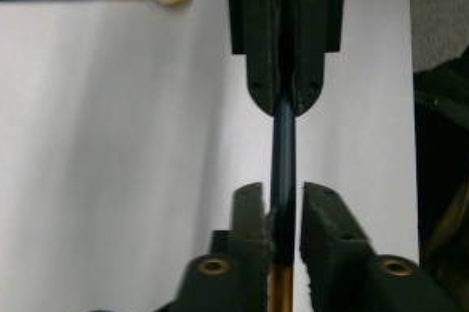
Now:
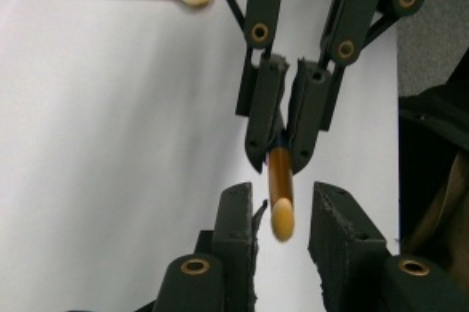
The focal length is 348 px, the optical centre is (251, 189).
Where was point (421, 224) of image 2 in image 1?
[441, 225]
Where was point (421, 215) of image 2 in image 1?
[439, 214]
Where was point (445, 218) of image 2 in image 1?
[466, 218]
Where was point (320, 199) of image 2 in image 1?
moved
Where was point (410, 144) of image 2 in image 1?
[424, 133]
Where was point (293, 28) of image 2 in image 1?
hidden
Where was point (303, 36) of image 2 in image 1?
hidden
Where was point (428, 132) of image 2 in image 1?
[443, 118]
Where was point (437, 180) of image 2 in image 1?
[455, 174]
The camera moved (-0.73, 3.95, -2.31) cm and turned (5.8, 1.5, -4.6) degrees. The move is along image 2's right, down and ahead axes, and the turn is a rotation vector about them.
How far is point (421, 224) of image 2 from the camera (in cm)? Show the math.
Same point in image 1: (441, 225)
Lens distortion: small
With the camera's turn undone = (441, 225) rotated by (-5.8, -1.5, 4.6) degrees = (428, 275)
Disparity in y = 275 - 224 = 51 px
Pixels from centre = 275 - 189 = 86 px
Depth = (focal length * move down - pixels from centre * move ahead) / disparity = (348 * 3.95 - 86 * (-2.31)) / 51 = (1374.6 - (-198.66)) / 51 = 1573.26 / 51 = 30.8 cm
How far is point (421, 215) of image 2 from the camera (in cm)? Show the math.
Same point in image 1: (439, 214)
Lens distortion: small
With the camera's turn undone = (439, 214) rotated by (-5.8, -1.5, 4.6) degrees = (426, 264)
Disparity in y = 264 - 215 = 49 px
Pixels from centre = 264 - 189 = 75 px
Depth = (focal length * move down - pixels from centre * move ahead) / disparity = (348 * 3.95 - 75 * (-2.31)) / 49 = (1374.6 - (-173.25)) / 49 = 1547.85 / 49 = 31.6 cm
